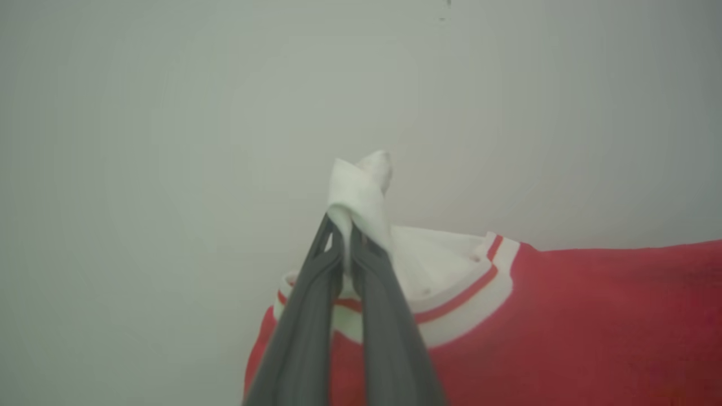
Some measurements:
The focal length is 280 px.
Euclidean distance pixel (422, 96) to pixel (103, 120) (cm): 31.2
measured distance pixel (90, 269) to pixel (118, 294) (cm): 3.9
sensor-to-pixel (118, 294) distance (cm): 29.0
